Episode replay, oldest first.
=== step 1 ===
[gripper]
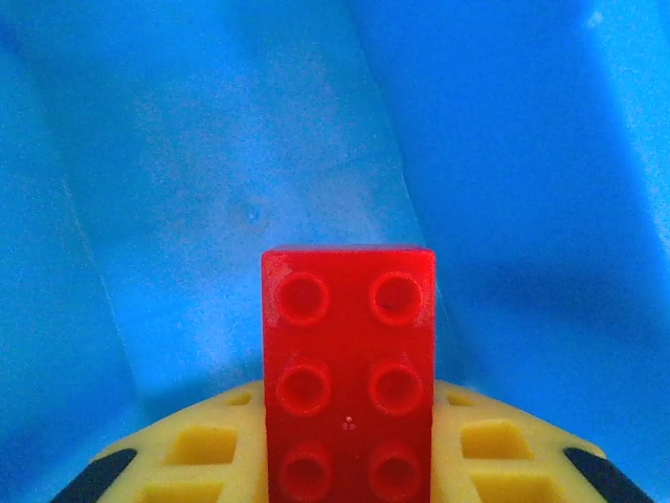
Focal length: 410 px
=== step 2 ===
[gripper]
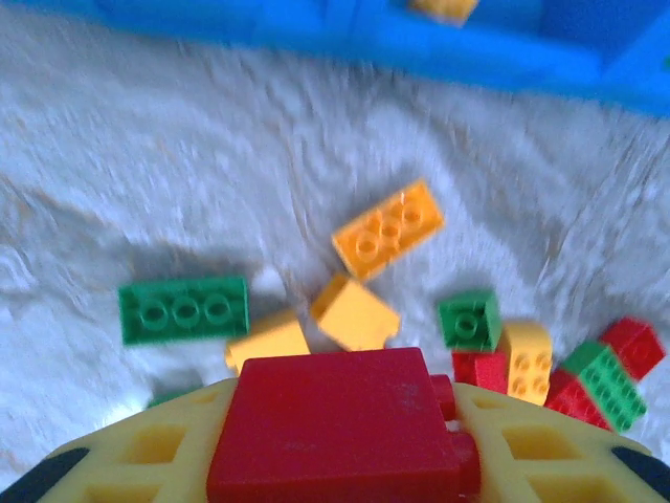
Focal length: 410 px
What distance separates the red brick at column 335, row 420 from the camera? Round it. 7 centimeters
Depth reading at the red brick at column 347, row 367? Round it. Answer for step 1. 7 centimeters
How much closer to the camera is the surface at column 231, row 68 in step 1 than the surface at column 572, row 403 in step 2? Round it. 12 centimeters
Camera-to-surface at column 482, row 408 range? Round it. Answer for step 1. 8 centimeters
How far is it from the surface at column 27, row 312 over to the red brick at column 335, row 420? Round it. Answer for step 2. 22 centimeters
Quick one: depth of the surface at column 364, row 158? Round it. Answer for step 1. 17 centimeters
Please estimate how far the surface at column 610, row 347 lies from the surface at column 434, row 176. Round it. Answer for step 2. 18 centimeters
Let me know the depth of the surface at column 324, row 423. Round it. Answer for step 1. 7 centimeters
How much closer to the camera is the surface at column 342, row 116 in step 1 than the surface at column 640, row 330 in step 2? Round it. 12 centimeters
